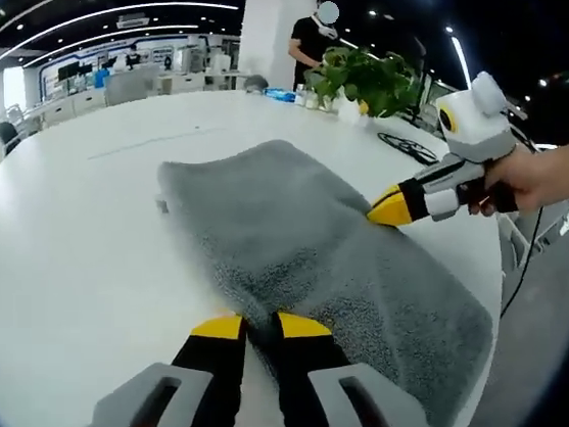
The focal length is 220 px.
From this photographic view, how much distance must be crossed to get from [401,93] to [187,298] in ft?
2.374

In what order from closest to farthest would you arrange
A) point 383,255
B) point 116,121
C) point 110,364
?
point 110,364 → point 383,255 → point 116,121

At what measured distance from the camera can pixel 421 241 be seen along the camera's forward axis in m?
0.229

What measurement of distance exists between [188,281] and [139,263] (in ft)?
0.153

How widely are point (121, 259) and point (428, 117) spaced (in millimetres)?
7023

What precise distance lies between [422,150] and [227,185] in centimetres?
74.2

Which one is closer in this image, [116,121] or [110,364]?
[110,364]

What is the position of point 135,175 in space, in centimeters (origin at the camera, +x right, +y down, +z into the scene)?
(-19.6, -5.2, 23.4)

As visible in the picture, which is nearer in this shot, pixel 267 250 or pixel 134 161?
pixel 267 250

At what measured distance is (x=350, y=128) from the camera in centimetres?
61.7

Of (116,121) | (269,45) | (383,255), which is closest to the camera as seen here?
(383,255)

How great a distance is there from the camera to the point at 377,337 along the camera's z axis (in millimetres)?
107

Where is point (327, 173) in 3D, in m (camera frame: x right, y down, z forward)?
(0.050, -0.046, 0.243)

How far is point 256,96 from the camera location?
0.819m

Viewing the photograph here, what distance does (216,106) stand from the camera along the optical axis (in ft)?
1.905

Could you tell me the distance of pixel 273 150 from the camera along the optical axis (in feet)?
0.855

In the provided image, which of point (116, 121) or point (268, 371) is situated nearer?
point (268, 371)

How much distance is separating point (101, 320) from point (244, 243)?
122 millimetres

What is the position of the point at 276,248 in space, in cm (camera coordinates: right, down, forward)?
(-0.6, 2.4, 14.7)

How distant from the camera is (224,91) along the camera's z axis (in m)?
0.878

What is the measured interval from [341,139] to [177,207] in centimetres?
42.3

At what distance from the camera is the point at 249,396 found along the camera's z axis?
0.283 feet

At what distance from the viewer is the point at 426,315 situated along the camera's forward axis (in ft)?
0.398
